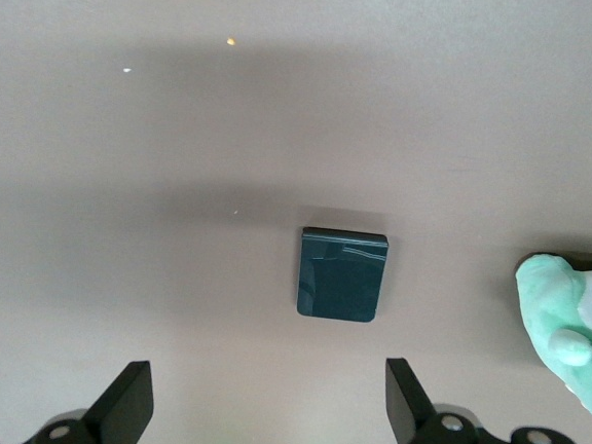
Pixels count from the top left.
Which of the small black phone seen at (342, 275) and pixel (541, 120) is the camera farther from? small black phone seen at (342, 275)
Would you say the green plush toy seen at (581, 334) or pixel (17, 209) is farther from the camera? pixel (17, 209)
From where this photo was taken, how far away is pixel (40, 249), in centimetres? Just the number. 38.0
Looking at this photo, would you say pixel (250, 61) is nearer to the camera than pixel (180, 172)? yes
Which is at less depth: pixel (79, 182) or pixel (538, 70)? pixel (538, 70)
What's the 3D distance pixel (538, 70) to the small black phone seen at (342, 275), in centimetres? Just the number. 20.8
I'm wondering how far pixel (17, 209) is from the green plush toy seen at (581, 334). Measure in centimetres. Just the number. 46.2
